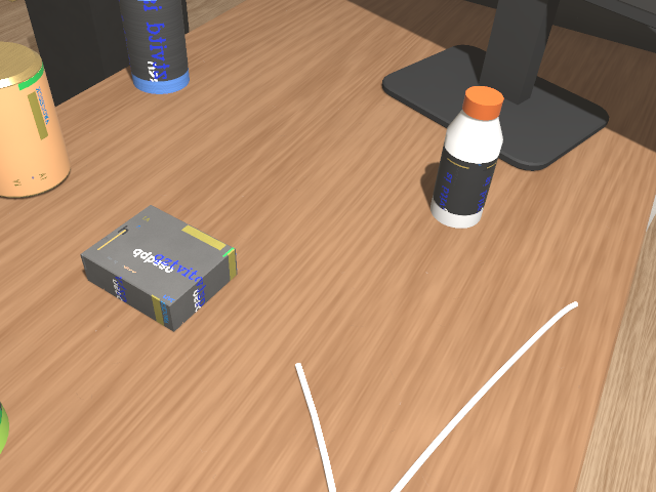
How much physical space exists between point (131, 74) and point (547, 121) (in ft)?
1.518

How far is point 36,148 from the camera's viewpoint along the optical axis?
0.528m

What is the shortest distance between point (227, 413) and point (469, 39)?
2.050ft

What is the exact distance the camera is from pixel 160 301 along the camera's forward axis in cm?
44.1

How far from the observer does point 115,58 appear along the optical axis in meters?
1.847

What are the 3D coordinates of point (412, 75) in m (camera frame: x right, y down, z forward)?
(0.099, -0.199, 0.733)

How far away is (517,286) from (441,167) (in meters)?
0.118

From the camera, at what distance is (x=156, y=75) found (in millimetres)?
674

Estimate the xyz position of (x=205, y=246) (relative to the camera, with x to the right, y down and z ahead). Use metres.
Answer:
(-0.092, 0.000, 0.481)

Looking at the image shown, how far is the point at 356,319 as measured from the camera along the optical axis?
1.556 feet

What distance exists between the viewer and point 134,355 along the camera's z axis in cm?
44.2

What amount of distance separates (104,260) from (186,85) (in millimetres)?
304

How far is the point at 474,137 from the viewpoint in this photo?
1.629ft

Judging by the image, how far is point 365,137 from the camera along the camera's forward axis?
2.137ft

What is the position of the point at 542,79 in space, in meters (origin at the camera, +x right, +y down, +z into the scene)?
(0.256, -0.199, 0.745)

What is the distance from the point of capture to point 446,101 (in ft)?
2.276

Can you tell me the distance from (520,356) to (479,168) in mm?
155
